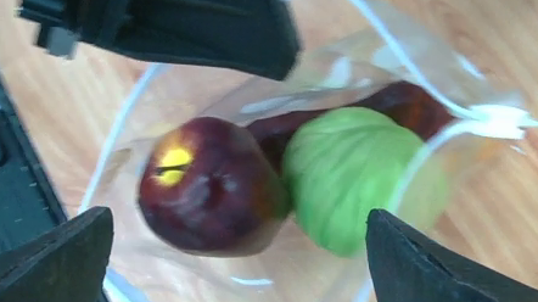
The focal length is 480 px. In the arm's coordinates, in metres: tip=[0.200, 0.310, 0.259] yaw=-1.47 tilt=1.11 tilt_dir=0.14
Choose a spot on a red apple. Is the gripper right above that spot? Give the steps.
Red apple: at (211, 197)
Going straight down, the gripper lands at: (263, 244)
Offset right in the picture ~ -0.024 m
Offset up in the picture ~ 0.021 m
Picture right, in the arm's axes = (cos(yaw), sin(yaw)) = (cos(-1.47), sin(-1.47)) = (0.101, -0.995)
Picture up, in the arm's axes = (-sin(yaw), cos(yaw)) = (0.995, 0.101)
Move = offset right * picture right + offset up * picture up = -0.024 * (0.101, -0.995) + 0.021 * (0.995, 0.101) = (0.018, 0.026) m
Target = tip + move = (0.200, 0.310) + (0.018, 0.026) = (0.218, 0.336) m
Distance to move = sqrt(0.018**2 + 0.026**2) = 0.032 m
Lined up (within 0.02 m)? 0.032 >= 0.02, so no
